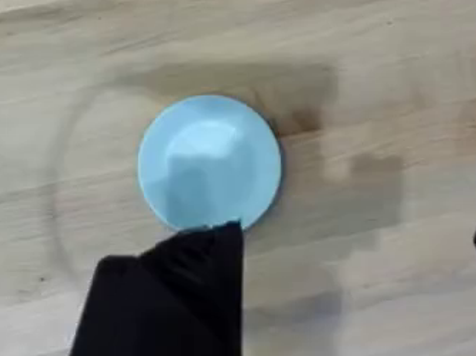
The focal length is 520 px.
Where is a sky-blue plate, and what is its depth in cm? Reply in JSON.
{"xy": [211, 163], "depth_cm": 42.2}
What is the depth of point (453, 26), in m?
0.422
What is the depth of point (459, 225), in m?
0.444
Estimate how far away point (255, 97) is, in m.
0.421
